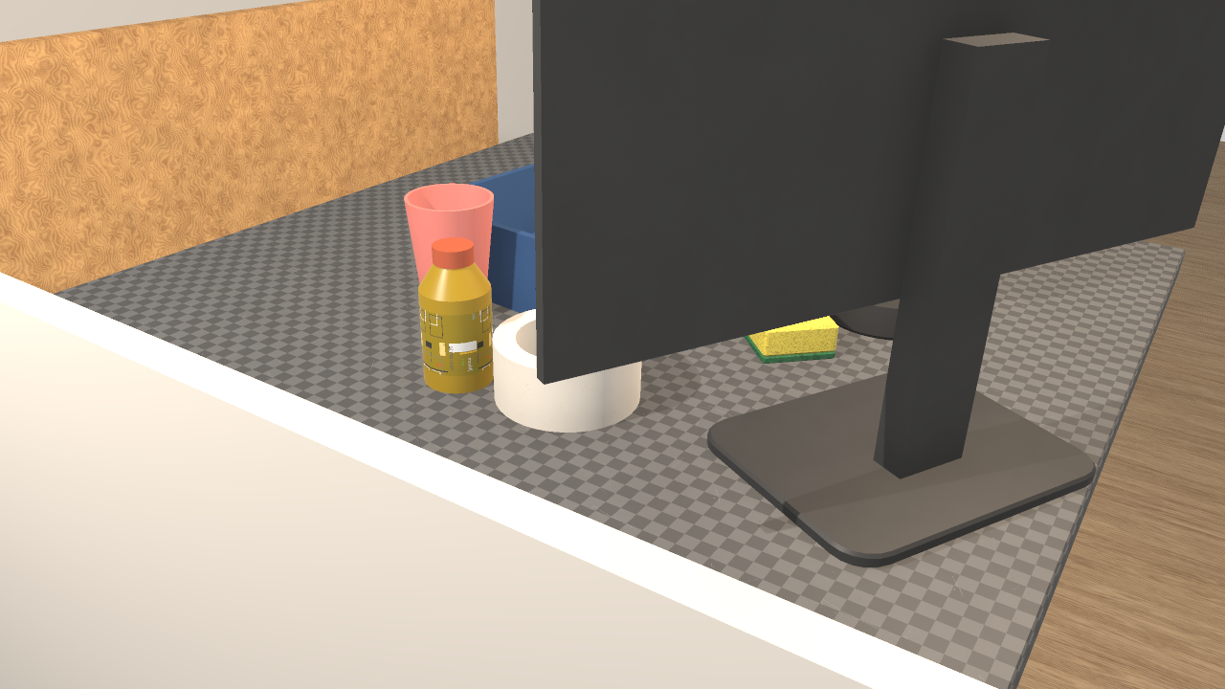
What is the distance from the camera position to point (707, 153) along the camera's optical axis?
49.8 cm

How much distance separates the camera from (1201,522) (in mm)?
1922

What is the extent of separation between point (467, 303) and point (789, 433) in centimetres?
24.5

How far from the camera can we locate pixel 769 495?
629 mm

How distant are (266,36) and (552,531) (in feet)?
3.19

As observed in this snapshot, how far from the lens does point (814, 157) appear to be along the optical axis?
0.53 m

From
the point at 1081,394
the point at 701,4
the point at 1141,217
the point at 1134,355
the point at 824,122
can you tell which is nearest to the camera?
the point at 701,4

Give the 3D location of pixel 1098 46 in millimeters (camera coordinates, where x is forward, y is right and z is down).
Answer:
(609, 295, -181)

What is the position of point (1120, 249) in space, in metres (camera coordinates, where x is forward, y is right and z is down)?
(1.057, 0.535, -0.100)

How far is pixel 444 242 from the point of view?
72.8cm

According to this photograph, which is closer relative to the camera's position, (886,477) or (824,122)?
(824,122)

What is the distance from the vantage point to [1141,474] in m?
2.07

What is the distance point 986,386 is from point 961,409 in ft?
0.49

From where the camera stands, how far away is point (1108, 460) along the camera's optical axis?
211.2cm

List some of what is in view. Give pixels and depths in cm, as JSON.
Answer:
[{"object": "monitor", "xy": [854, 205], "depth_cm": 56.2}]

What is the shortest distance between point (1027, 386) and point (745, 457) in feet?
0.88

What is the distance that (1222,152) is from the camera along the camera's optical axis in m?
4.35

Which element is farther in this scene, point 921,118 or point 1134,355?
point 1134,355
